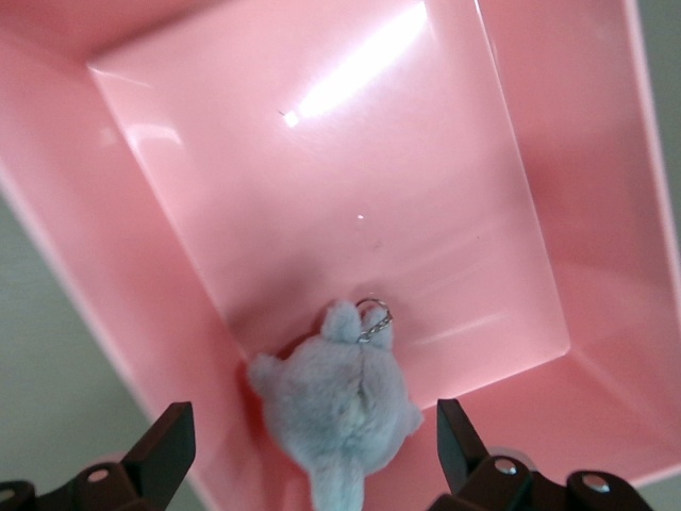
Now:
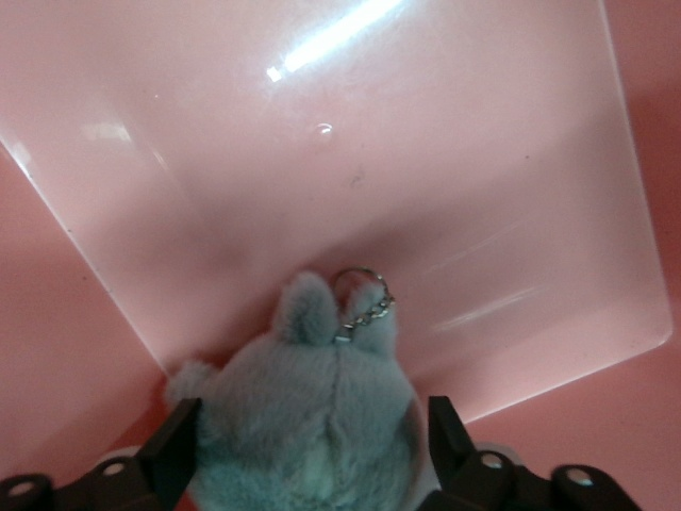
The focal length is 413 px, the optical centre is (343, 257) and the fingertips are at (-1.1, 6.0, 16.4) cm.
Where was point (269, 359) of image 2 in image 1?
[324, 350]
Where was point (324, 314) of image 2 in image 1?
[354, 326]
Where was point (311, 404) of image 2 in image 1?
[351, 376]
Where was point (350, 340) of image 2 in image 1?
[368, 341]
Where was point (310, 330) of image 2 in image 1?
[346, 334]
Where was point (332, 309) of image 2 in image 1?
[358, 322]
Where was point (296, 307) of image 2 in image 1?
[339, 321]
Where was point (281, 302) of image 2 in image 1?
[328, 318]
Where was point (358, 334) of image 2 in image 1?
[372, 337]
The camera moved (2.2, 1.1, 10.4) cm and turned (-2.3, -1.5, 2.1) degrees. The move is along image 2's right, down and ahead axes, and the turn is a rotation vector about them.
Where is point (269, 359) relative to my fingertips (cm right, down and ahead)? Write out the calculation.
Match in image 1: (324, 350)
Lens distortion: small
Corrected for the turn = (324, 350) rotated by (2.3, 1.5, -2.1) degrees = (338, 333)
Disparity in x = 338 − 269 = 69 px
Pixels from centre = 338 − 343 = -5 px
Depth = (focal length × move right − pixels from centre × move ahead) ÷ disparity = (413 × 2.2 − (-5) × 10.4) ÷ 69 = (908.6 − (-52)) ÷ 69 = 960.6 ÷ 69 = 13.9 cm
Right of the camera = (x − centre x) × depth ÷ focal length = (269 − 343) × 13.9 ÷ 413 = -2.5 cm
Down from the camera = (y − centre y) × depth ÷ focal length = (359 − 257) × 13.9 ÷ 413 = 3.4 cm
Offset = (right, down, depth) − fingertips = (-2.5, 3.4, 13.9) − (-1.1, 6.0, 16.4) = (-1.4, -2.6, -2.5) cm
Between the fingers? no
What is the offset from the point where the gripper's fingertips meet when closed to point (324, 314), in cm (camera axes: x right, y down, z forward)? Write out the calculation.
Match in image 1: (354, 326)
Lens distortion: small
Corrected for the turn = (354, 326) rotated by (2.3, 1.5, -2.1) degrees = (367, 308)
Disparity in x = 367 − 324 = 43 px
Pixels from centre = 367 − 343 = 24 px
Depth = (focal length × move right − pixels from centre × move ahead) ÷ disparity = (413 × 2.2 − 24 × 10.4) ÷ 43 = (908.6 − 249.6) ÷ 43 = 659 ÷ 43 = 15.3 cm
Right of the camera = (x − centre x) × depth ÷ focal length = (324 − 343) × 15.3 ÷ 413 = -0.7 cm
Down from the camera = (y − centre y) × depth ÷ focal length = (314 − 257) × 15.3 ÷ 413 = 2.1 cm
Offset = (right, down, depth) − fingertips = (-0.7, 2.1, 15.3) − (-1.1, 6.0, 16.4) = (0.4, -3.9, -1.1) cm
Between the fingers? no
